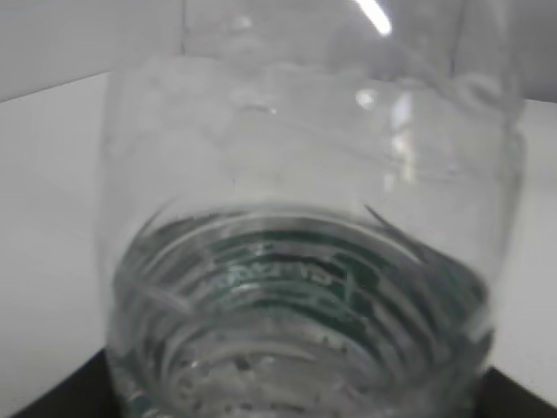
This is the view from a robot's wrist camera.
<question>Which is nearest the camera out of pixel (7, 81) and pixel (507, 236)?</question>
<answer>Pixel (507, 236).</answer>
<question>Depth reading at pixel (18, 355)? No need to be exact.</question>
<answer>About 177mm.</answer>
<question>Report the depth value at pixel (14, 95). No need to be exact.</question>
<answer>About 450mm.</answer>
<question>Which of these two is further from the camera: pixel (455, 124), pixel (381, 226)?</question>
<answer>Pixel (455, 124).</answer>
